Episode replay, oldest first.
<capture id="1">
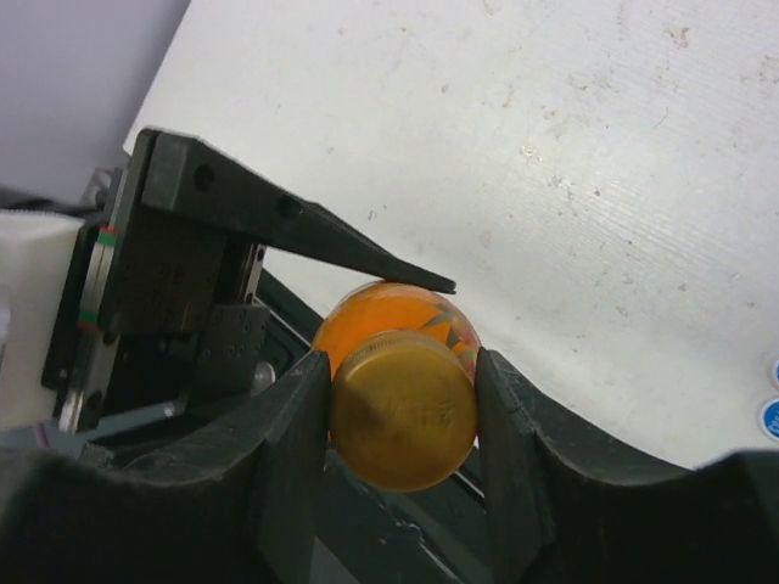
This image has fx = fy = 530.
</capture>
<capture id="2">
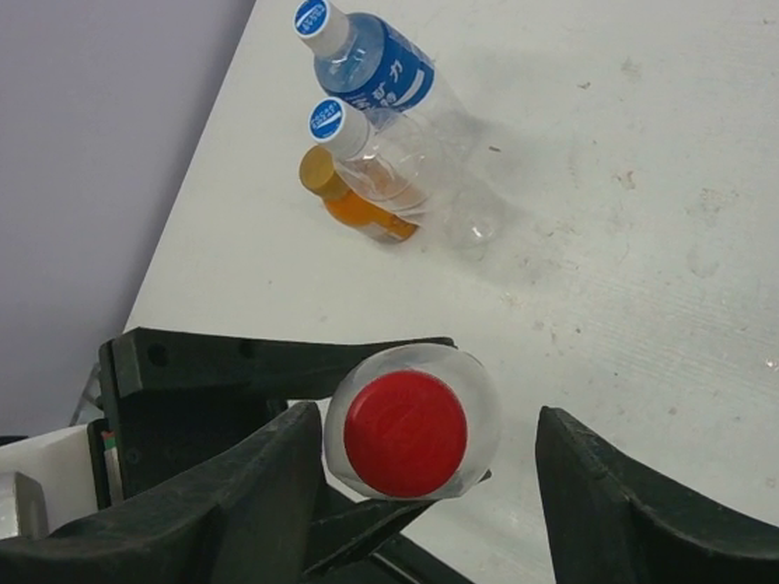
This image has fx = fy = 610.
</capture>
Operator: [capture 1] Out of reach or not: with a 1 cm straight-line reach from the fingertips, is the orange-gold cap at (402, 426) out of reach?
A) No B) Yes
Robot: B) Yes
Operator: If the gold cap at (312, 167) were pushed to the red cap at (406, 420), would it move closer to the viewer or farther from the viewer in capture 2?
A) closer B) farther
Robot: A) closer
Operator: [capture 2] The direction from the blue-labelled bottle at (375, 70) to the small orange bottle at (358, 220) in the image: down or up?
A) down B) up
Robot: A) down
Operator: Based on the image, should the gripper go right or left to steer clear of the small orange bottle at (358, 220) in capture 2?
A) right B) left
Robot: A) right
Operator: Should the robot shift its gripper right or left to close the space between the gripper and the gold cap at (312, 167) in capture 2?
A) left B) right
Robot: A) left
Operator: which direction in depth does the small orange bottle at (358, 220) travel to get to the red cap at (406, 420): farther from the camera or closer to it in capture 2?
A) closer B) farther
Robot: A) closer
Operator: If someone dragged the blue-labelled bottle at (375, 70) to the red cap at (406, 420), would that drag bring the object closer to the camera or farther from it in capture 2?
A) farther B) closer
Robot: B) closer
